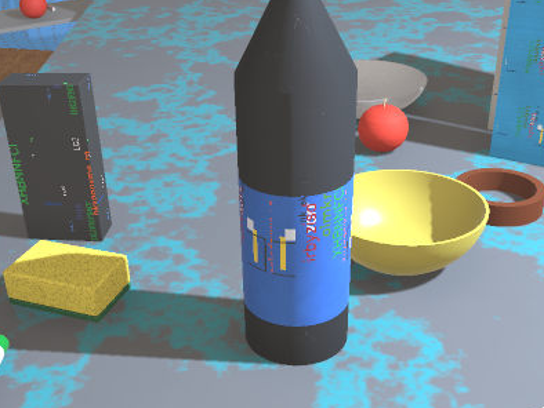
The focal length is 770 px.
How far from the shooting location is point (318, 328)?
2.012ft

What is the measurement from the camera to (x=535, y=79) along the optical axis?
0.917 meters

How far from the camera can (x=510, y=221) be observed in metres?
0.822

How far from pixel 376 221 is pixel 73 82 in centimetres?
33.8

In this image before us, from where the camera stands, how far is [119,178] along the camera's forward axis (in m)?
0.954

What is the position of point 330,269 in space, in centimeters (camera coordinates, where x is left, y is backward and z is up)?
(-4.5, -59.3, -5.1)

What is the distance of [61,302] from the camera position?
686 mm

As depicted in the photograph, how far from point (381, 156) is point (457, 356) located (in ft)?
1.321

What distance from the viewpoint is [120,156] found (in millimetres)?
1015

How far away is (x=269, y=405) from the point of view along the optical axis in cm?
58.4

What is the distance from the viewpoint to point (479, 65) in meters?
1.304

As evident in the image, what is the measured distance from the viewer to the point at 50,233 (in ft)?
2.677

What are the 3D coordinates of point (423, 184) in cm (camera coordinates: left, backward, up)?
(-15.6, -81.5, 2.0)

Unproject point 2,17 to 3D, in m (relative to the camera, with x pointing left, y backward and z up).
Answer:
(0.746, -2.118, 0.517)
